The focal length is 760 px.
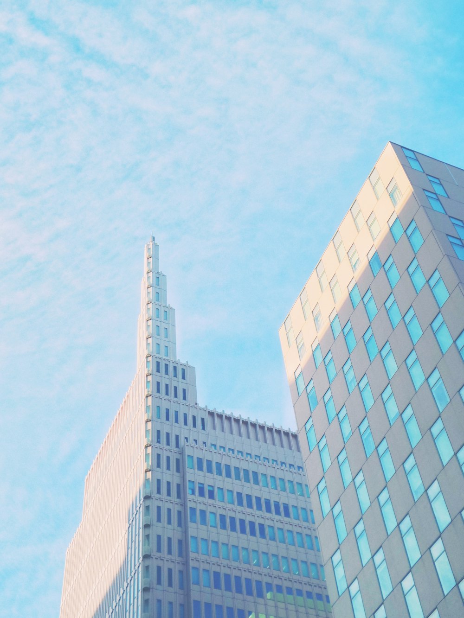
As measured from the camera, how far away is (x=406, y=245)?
52469mm

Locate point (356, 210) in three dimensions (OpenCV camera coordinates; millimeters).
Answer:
(10012, -7935, 61062)

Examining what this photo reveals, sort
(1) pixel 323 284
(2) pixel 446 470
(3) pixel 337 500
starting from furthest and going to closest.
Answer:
(1) pixel 323 284 → (3) pixel 337 500 → (2) pixel 446 470

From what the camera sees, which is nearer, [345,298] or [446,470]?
[446,470]

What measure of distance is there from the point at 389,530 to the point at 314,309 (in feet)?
72.9

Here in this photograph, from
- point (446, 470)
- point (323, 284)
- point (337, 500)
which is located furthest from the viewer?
point (323, 284)

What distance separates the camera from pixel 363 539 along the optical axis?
49.1 m

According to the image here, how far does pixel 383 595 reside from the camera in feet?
150

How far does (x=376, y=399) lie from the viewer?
5162 cm

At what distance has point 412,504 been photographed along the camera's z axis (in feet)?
148

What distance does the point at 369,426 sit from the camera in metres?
51.6

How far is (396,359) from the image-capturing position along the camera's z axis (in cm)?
5009

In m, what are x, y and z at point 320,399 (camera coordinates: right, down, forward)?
(6.90, 7.10, 59.06)

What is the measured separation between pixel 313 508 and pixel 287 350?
51.0 feet

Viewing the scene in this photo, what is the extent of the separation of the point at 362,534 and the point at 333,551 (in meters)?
3.89

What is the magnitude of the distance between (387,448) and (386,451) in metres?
0.20

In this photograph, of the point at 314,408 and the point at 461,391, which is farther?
the point at 314,408

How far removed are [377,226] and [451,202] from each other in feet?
18.6

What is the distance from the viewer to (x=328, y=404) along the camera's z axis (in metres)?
57.7

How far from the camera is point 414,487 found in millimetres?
45312

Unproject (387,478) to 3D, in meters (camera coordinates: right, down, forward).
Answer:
(9.89, 10.82, 48.25)

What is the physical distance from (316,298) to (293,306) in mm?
4239

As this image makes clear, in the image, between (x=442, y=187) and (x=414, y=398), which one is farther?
(x=442, y=187)
